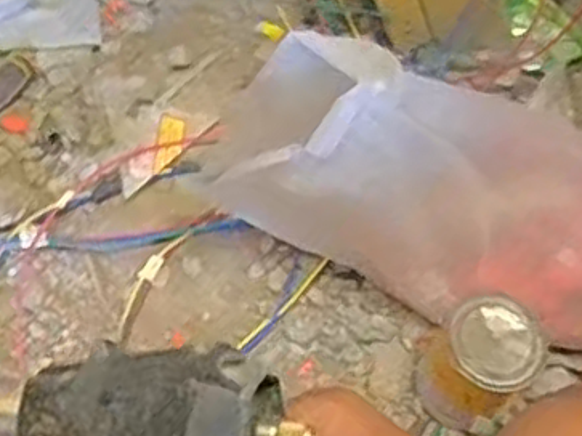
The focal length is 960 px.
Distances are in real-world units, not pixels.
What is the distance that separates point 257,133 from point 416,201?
0.238 meters

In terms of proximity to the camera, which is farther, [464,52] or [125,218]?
[464,52]

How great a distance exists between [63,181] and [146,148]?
88 mm

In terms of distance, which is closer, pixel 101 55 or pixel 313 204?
pixel 313 204

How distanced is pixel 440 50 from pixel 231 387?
0.846 metres

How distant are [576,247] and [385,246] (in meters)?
0.151

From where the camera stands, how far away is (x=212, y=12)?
3.527 feet

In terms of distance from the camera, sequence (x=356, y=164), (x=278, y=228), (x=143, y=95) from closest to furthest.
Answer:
(x=356, y=164) < (x=278, y=228) < (x=143, y=95)

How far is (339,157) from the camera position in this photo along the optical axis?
704mm

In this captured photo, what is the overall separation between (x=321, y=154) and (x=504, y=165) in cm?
16.1

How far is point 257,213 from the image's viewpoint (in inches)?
33.03

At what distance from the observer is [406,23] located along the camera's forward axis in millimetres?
1015

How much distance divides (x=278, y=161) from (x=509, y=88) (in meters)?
0.416

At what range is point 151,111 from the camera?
975 millimetres

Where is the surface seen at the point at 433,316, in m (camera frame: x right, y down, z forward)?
(0.125, 0.086, 0.857)

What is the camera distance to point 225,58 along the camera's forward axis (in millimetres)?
1043

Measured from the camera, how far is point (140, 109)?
976 mm

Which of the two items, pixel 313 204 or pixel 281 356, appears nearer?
pixel 313 204

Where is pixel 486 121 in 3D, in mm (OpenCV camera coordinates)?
(152, -76, 756)

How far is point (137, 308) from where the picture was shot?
2.909 ft

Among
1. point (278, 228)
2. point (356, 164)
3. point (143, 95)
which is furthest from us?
point (143, 95)

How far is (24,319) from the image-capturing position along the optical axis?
0.878m

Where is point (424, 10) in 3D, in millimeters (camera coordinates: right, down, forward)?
(138, -216, 1000)
